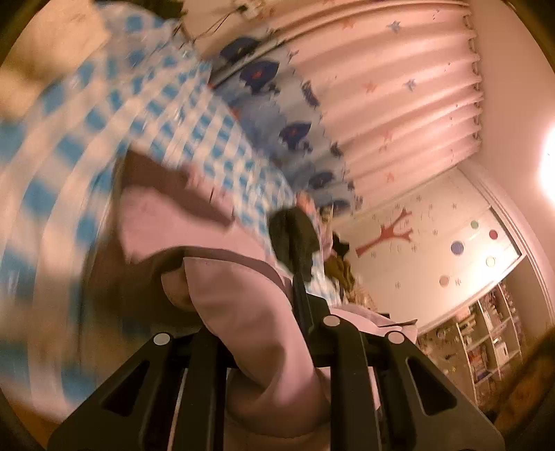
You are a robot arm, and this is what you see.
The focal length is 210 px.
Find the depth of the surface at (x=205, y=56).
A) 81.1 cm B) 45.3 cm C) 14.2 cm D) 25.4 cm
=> A)
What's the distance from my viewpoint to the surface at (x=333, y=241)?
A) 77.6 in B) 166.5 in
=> A)
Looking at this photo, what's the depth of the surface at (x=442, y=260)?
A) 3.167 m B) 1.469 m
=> B)
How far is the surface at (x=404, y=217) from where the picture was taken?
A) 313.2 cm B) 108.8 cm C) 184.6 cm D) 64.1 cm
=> C)
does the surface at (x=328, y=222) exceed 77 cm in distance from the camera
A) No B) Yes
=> B)
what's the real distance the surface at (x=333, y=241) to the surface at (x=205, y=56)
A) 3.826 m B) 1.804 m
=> B)
